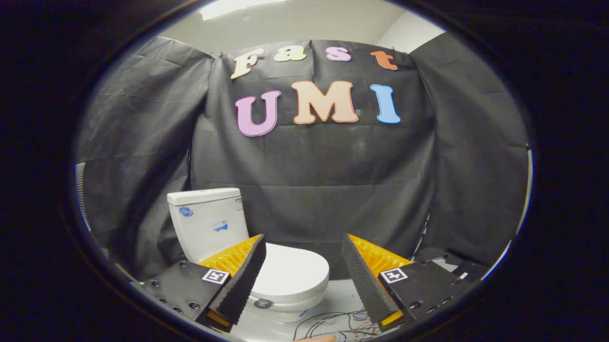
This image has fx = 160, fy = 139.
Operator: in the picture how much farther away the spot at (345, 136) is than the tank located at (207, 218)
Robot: Just about 274 mm.
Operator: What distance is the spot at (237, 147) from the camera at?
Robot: The camera is 810 mm from the spot at (237, 147).
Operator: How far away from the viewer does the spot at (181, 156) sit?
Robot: 734 mm, roughly.
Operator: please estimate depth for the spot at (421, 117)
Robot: I'd estimate 673 mm.
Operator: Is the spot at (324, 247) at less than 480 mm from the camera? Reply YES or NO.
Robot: NO
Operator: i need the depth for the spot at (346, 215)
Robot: 765 mm or so.
